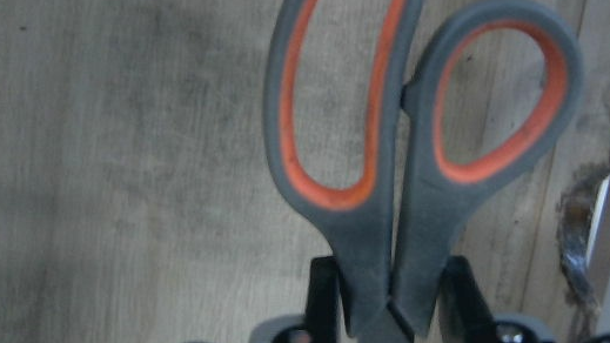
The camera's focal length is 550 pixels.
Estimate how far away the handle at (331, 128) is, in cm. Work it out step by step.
Real size ≈ 3.5 cm
Edges: (263, 121), (394, 136)
Size in the image = √((394 - 263)² + (136 - 121)²) = 132 px
Distance = focal length × real size / size in the image = 550 × 3.5 / 132 = 14.6 cm
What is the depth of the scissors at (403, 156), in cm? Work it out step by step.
Real size ≈ 6.7 cm
Edges: (266, 69), (479, 204)
Size in the image = √((479 - 266)² + (204 - 69)²) = 252 px
Distance = focal length × real size / size in the image = 550 × 6.7 / 252 = 14.6 cm
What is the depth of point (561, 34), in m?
0.141
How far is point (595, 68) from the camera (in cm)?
16.5
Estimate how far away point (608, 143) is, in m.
0.157
